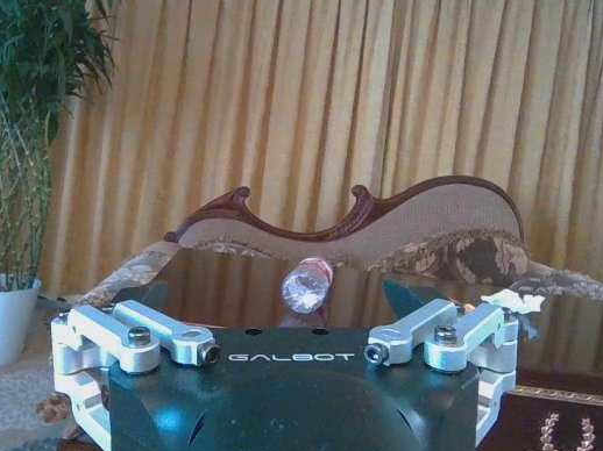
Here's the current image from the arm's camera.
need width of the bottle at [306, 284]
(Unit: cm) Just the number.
6.2
